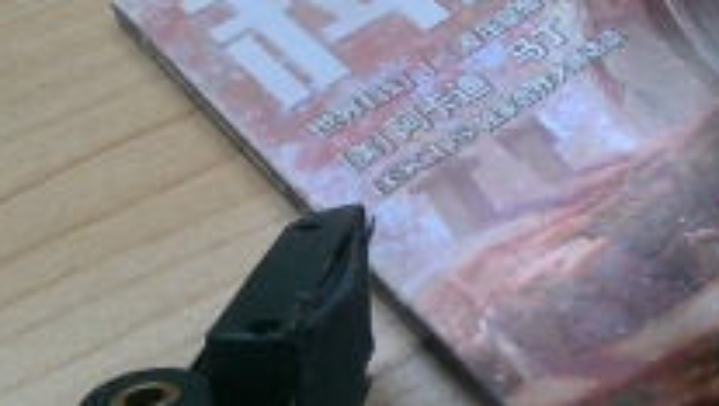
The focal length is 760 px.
- Point to a magazine, then give the depth in centimetres.
- 710,102, 13 centimetres
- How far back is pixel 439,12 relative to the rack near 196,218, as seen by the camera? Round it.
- I can't spot any rack.
- Taking depth into account, what's the distance between pixel 581,178 and pixel 43,324? Round it.
- 9 centimetres
